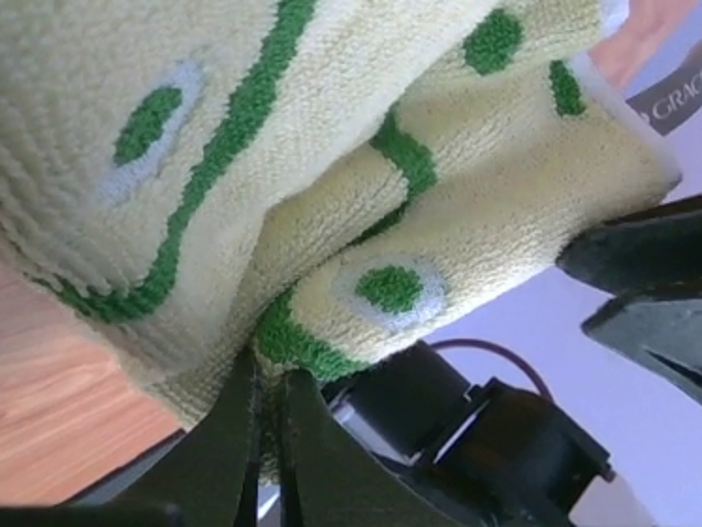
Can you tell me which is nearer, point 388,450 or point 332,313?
point 332,313

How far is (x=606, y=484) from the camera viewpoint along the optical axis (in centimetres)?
44.8

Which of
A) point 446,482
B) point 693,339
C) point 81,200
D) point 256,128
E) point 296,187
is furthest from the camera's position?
point 446,482

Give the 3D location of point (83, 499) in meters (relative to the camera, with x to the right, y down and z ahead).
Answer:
(-0.087, 0.077, 0.231)

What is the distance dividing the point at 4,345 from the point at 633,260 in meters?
0.129

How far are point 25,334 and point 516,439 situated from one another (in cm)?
35.8

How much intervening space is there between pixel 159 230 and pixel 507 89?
3.52 inches

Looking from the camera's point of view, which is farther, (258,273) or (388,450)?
(388,450)

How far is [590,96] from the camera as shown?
0.165 m

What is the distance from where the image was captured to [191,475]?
0.273 ft

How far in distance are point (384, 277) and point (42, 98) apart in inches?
3.37

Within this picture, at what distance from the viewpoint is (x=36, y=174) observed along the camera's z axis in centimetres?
6.9

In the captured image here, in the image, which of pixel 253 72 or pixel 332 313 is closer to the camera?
pixel 253 72

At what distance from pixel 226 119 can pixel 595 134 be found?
9.4cm

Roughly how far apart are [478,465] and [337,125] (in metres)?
0.339

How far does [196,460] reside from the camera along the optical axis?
8.8 cm

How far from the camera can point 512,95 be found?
0.515 ft

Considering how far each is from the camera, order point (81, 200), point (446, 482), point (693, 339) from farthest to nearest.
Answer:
point (446, 482) > point (693, 339) > point (81, 200)

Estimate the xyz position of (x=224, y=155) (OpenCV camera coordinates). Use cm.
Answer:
(-1.8, -1.6, 10.5)

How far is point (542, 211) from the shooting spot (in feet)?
0.505

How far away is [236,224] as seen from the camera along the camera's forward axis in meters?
0.123

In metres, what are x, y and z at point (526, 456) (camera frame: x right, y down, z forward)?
(0.099, 0.111, 0.432)

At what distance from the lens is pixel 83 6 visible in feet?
0.201
